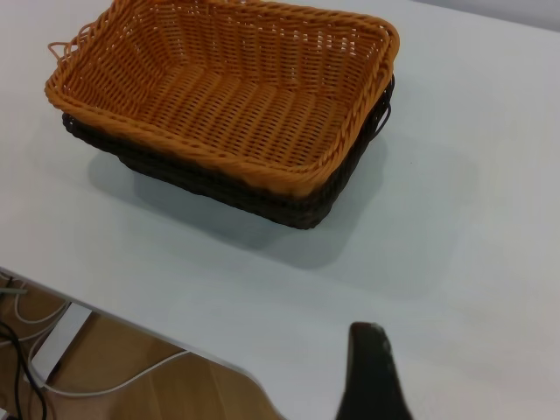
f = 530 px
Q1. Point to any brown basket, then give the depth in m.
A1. (227, 97), 0.598 metres

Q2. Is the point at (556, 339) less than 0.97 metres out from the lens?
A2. Yes.

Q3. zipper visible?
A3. No.

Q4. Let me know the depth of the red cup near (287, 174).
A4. I'd need a view that shows the red cup, and this one doesn't.

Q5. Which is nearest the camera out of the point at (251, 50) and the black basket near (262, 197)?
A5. Pretty sure it's the black basket near (262, 197).

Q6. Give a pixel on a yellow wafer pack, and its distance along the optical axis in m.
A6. I can't find the yellow wafer pack in this picture.

